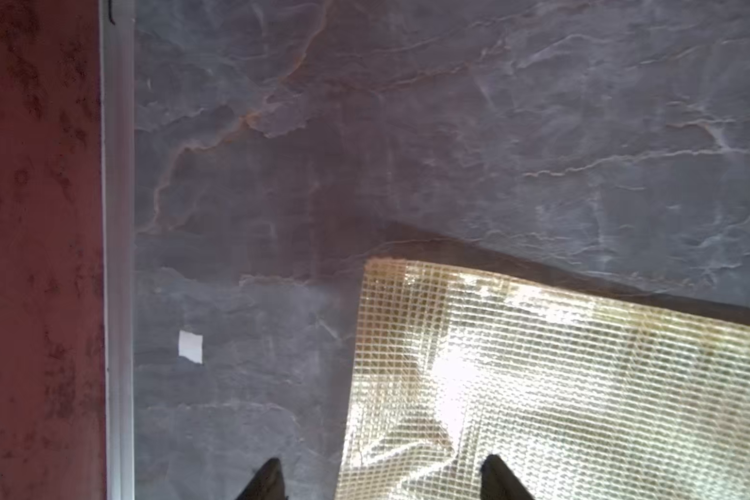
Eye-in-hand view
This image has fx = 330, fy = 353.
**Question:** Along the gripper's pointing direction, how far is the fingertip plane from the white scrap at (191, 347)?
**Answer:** 6.6 cm.

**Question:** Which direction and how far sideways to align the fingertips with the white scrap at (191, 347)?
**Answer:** 9.3 cm to the left.

